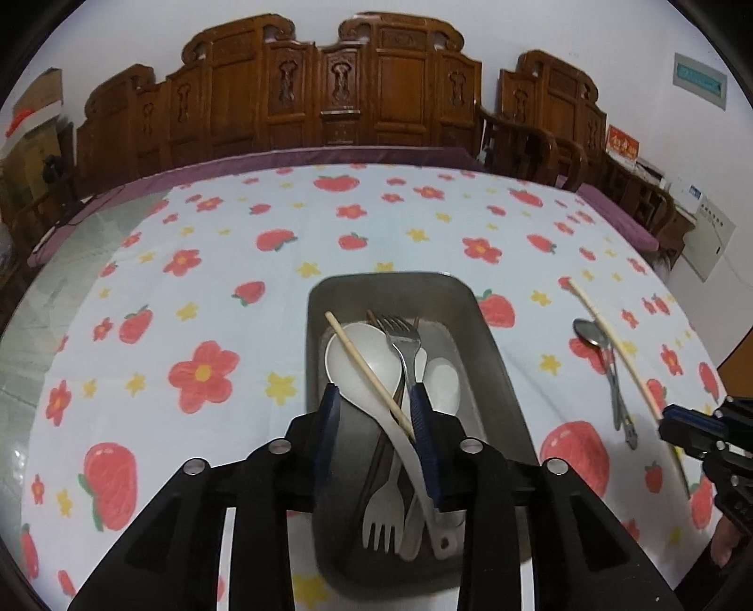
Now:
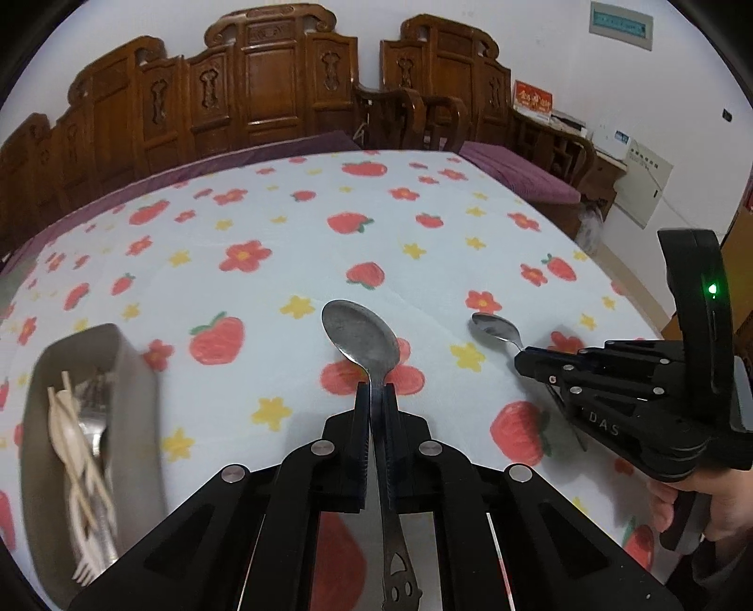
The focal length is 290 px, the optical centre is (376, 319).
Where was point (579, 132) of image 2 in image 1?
[659, 182]
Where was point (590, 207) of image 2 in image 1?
[661, 255]
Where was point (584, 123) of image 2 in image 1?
[663, 174]
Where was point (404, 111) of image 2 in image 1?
[535, 147]
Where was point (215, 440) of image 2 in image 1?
[518, 381]
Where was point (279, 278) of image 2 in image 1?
[518, 275]
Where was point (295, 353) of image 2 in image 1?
[550, 329]
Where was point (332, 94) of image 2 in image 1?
[457, 112]
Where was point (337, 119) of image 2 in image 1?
[459, 136]
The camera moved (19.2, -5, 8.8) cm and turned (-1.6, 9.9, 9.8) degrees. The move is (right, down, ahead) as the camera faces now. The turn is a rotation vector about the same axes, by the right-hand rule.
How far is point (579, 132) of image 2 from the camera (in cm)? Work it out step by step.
Same point in image 1: (659, 182)
Lens distortion: too large to triangulate
Depth by eye ≈ 106.2 cm
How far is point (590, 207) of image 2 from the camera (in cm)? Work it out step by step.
Same point in image 1: (661, 255)
Lens distortion: too large to triangulate
Depth by eye ≈ 117.1 cm
